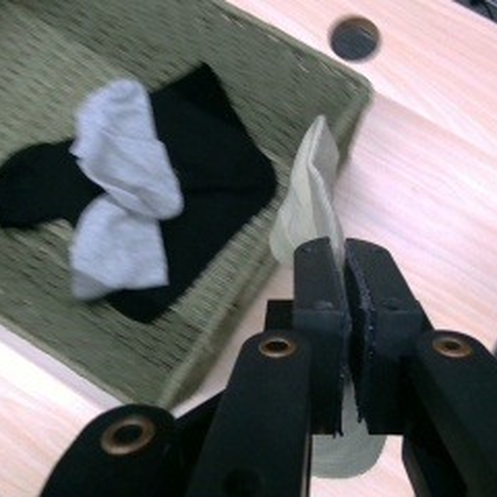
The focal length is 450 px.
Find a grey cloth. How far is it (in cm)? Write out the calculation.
Position in the image: (117, 249)
Edge pixels: (126, 79), (126, 288)
Size in the image = 288 - 79 = 209 px
Real size ≈ 18.7 cm
Distance = focal length * real size / size in the image = 450 * 18.7 / 209 = 40.3 cm
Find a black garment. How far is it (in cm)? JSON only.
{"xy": [220, 164], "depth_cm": 39.8}
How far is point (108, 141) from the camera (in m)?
0.384
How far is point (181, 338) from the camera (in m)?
0.387
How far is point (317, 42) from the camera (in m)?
0.431
